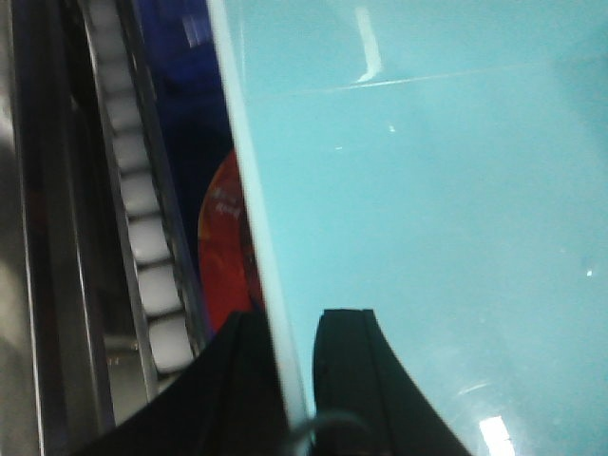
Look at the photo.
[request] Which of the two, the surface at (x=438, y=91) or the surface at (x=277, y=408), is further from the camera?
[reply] The surface at (x=438, y=91), it's more distant.
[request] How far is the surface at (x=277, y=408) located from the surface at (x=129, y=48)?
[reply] I'd say 37.8 centimetres.
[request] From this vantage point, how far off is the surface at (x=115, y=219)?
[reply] Looks like 33.1 centimetres.
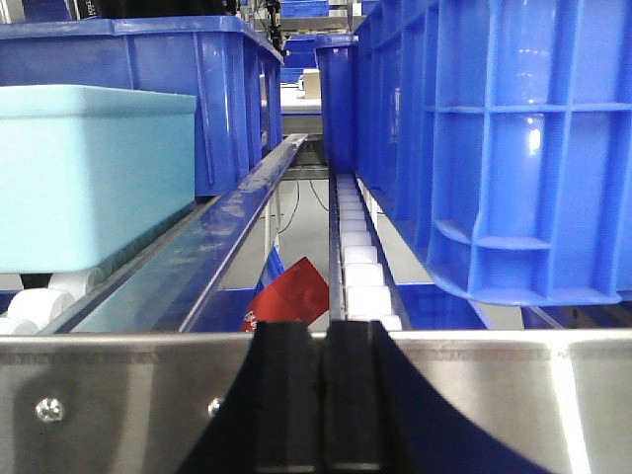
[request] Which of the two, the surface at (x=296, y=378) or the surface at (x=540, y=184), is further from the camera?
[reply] The surface at (x=540, y=184), it's more distant.
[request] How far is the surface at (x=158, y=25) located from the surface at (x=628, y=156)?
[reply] I'd say 39.0 centimetres.
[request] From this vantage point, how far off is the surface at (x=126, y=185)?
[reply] Looks like 32.3 centimetres.
